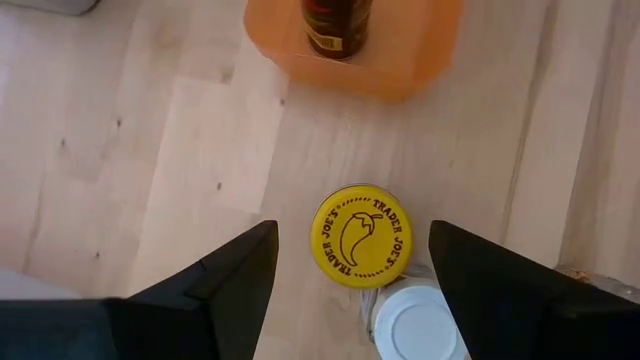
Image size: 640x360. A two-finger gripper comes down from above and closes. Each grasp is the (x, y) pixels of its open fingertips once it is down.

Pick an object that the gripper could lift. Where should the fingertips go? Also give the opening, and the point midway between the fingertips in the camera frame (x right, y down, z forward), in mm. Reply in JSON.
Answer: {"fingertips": [[300, 257], [414, 201]], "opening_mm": 70, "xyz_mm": [19, 25, 178]}

